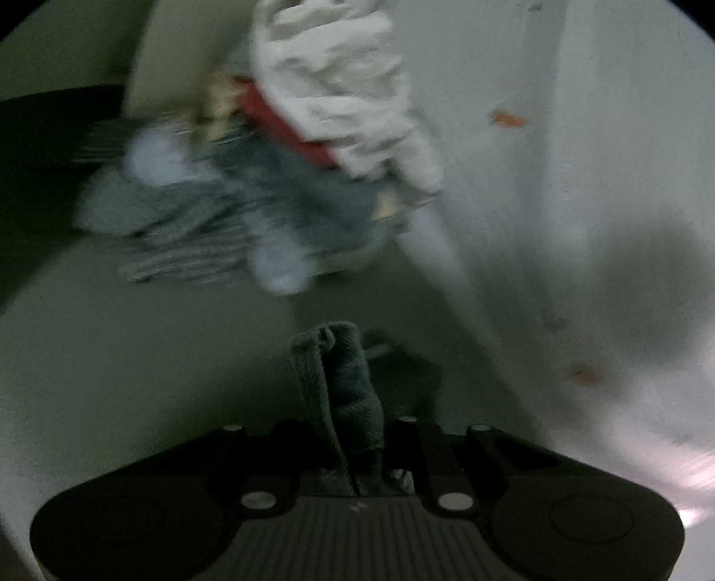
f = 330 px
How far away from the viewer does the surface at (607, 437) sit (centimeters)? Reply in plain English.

Maybe 51.5 centimeters.

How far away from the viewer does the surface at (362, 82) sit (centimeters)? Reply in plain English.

Maybe 32.2 centimeters.

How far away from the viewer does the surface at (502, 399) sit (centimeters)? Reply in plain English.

Maybe 56.5 centimeters.

